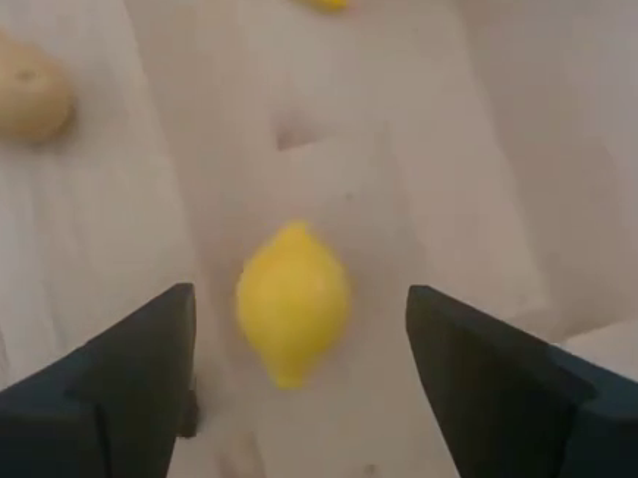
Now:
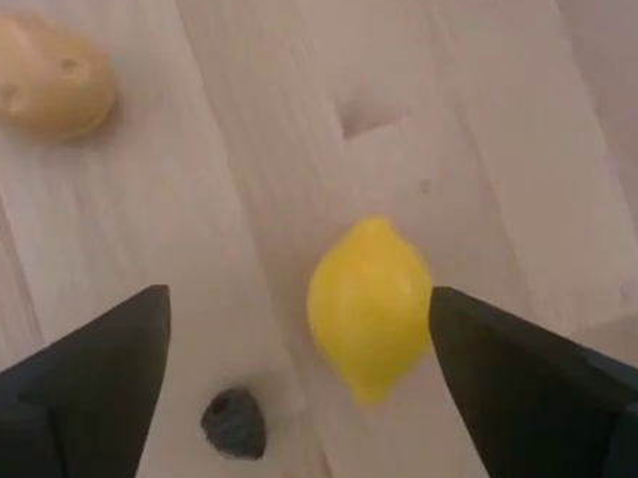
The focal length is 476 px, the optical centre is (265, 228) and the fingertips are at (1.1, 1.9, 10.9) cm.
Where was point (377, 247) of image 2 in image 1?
[298, 249]
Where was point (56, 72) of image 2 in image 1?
[16, 83]
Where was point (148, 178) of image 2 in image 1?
[100, 180]
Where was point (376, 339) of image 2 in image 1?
[293, 330]
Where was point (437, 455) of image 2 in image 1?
[353, 437]
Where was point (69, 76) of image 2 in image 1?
[28, 87]
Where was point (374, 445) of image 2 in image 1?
[297, 426]
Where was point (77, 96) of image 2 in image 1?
[34, 104]
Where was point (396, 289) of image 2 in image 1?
[313, 288]
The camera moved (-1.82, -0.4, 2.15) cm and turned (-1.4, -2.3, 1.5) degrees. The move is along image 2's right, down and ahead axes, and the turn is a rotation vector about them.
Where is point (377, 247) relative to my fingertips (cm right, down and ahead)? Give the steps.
Match in image 1: (298, 249)
Lens distortion: small
Corrected for the turn = (298, 249) rotated by (1.4, 2.3, -1.5) degrees = (318, 236)
Shift in x = 318 - 377 = -59 px
Pixels from centre = 318 - 265 = 53 px
Depth = (focal length × move right - pixels from centre × move ahead) / shift = (476 × (-1.82) - 53 × 2.15) / (-59) = (-866.32 - 113.95) / (-59) = -980.27 / (-59) = 16.6 cm
Right of the camera = (x - centre x) × depth / focal length = (377 - 265) × 16.6 / 476 = 3.9 cm
Down from the camera = (y - centre y) × depth / focal length = (247 - 228) × 16.6 / 476 = 0.7 cm
Offset = (right, down, depth) - fingertips = (3.9, 0.7, 16.6) - (1.1, 1.9, 10.9) = (2.8, -1.2, 5.7) cm
Would closing now pinch that exact spot? no
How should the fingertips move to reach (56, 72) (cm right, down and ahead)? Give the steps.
Match in image 1: (16, 83)
Lens distortion: small
Corrected for the turn = (16, 83) rotated by (1.4, 2.3, -1.5) degrees = (34, 80)
Shift in x = 34 - 56 = -22 px
Pixels from centre = 34 - 265 = -231 px
Depth = (focal length × move right - pixels from centre × move ahead) / shift = (476 × (-1.82) - (-231) × 2.15) / (-22) = (-866.32 - (-496.65)) / (-22) = -369.67 / (-22) = 16.8 cm
Right of the camera = (x - centre x) × depth / focal length = (56 - 265) × 16.8 / 476 = -7.4 cm
Down from the camera = (y - centre y) × depth / focal length = (72 - 228) × 16.8 / 476 = -5.5 cm
Offset = (right, down, depth) - fingertips = (-7.4, -5.5, 16.8) - (1.1, 1.9, 10.9) = (-8.5, -7.4, 5.9) cm
Would closing now pinch that exact spot? no
